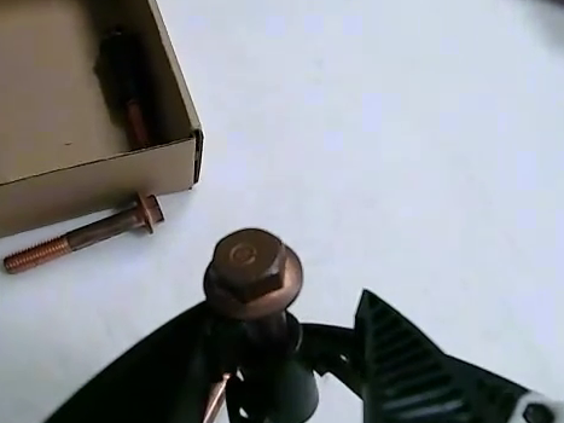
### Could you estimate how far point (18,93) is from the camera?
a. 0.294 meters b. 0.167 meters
a.

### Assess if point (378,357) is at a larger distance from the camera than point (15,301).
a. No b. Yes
a.

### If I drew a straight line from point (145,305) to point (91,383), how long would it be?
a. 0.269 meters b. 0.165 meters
b.

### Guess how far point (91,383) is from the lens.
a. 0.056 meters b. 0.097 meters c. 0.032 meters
b.

